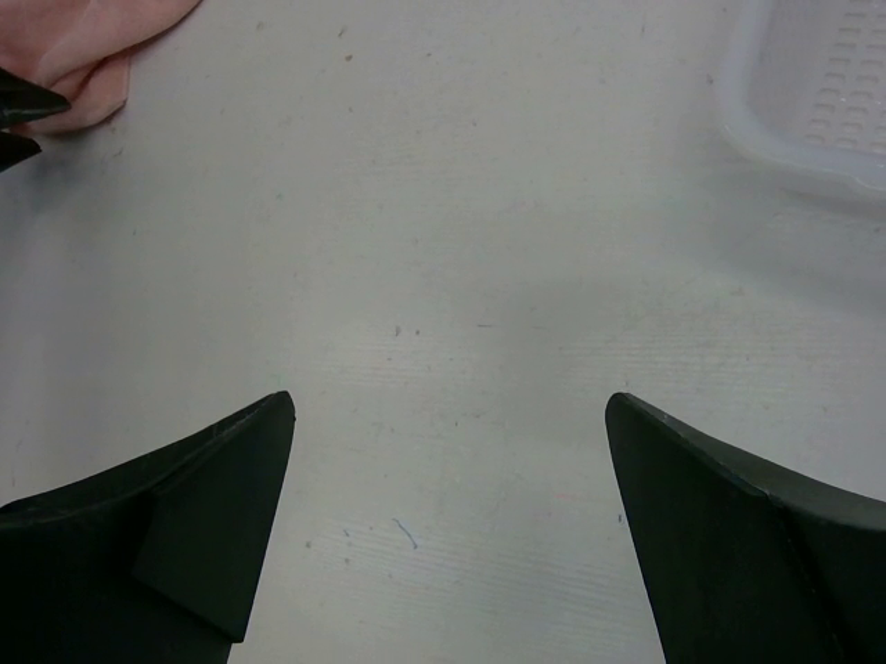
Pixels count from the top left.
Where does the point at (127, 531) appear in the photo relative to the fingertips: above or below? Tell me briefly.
The point at (127, 531) appears below the fingertips in the photo.
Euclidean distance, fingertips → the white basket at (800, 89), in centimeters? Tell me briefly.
Approximately 30.5 centimeters.
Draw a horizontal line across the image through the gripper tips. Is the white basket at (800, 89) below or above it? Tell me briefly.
The white basket at (800, 89) appears above the gripper tips in the image.
